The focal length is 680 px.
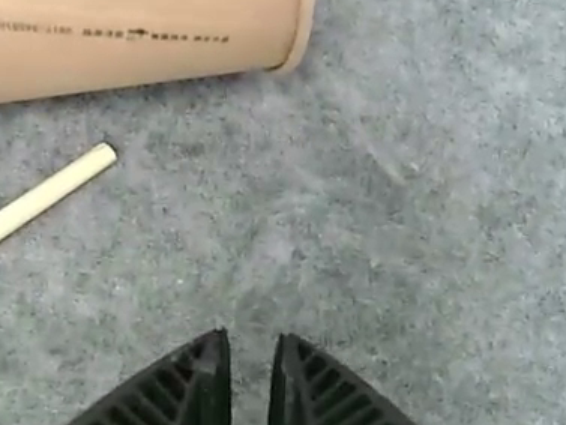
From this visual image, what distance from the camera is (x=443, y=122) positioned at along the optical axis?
206 millimetres

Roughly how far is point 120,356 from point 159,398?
48 mm

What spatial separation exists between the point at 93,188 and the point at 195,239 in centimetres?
2.8

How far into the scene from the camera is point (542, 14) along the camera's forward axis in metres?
0.235

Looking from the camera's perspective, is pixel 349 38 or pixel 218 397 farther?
pixel 349 38

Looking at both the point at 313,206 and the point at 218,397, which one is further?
the point at 313,206

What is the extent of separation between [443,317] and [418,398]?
24 millimetres

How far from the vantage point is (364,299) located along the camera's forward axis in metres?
0.179

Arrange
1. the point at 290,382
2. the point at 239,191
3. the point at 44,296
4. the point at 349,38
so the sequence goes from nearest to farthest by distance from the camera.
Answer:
1. the point at 290,382
2. the point at 44,296
3. the point at 239,191
4. the point at 349,38

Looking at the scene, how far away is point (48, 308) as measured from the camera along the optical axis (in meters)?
0.157

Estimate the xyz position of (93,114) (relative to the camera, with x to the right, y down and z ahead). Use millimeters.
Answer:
(-49, -25, 177)

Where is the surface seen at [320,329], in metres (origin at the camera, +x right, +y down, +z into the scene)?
(0.010, 0.030, 0.172)

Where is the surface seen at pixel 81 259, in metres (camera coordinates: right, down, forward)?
(-0.049, 0.011, 0.163)

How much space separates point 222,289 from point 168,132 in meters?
0.045

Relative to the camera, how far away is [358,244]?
18.4cm

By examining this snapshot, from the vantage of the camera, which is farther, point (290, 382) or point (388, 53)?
point (388, 53)

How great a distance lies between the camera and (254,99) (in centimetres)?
19.1

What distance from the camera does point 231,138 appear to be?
0.608 ft

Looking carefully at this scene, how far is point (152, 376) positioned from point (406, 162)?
0.110 meters

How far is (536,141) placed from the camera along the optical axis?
214 millimetres

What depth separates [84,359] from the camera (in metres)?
0.154

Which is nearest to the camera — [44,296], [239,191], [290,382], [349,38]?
[290,382]

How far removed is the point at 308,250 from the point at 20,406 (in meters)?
0.079
